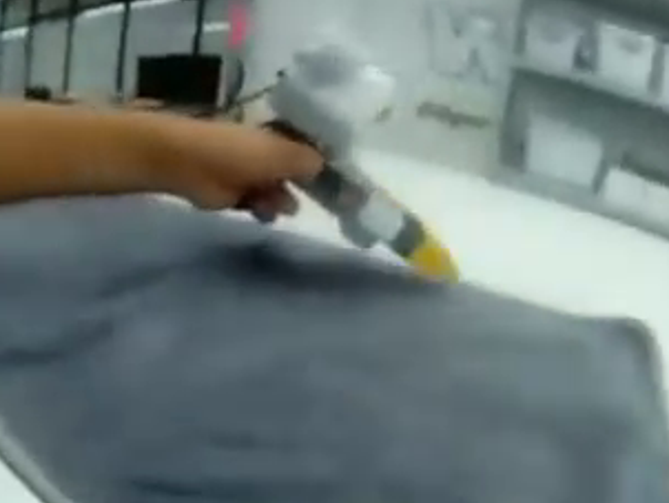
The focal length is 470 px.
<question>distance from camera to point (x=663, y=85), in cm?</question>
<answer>About 166.2 cm.</answer>
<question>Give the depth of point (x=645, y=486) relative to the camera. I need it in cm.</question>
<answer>About 16.2 cm.</answer>
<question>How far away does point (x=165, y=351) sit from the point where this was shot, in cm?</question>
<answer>About 22.2 cm.</answer>
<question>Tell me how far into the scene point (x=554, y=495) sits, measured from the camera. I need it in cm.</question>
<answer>About 15.8 cm.</answer>
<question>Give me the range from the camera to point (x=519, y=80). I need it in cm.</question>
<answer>About 246.9 cm.</answer>
